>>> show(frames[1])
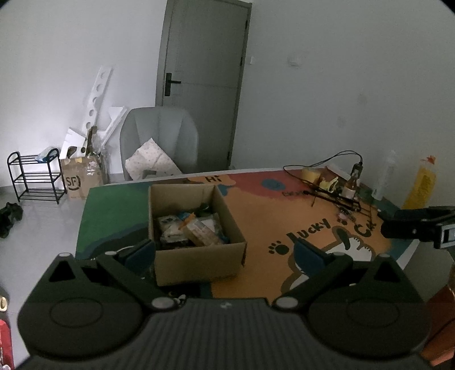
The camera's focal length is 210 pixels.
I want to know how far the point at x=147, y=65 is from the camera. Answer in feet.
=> roughly 5.4 feet
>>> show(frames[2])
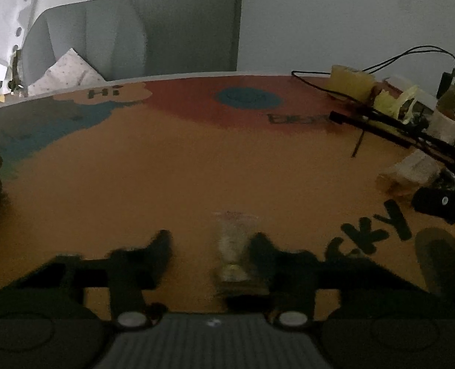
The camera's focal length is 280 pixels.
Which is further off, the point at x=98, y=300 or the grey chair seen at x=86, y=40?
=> the grey chair seen at x=86, y=40
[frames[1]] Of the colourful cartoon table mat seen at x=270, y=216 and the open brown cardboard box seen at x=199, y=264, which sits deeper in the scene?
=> the colourful cartoon table mat
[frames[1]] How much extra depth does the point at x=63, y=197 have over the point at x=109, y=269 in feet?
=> roughly 5.2 feet
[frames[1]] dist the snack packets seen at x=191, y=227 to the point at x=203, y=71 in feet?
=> roughly 6.4 feet
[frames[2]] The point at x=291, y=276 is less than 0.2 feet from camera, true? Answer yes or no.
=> no
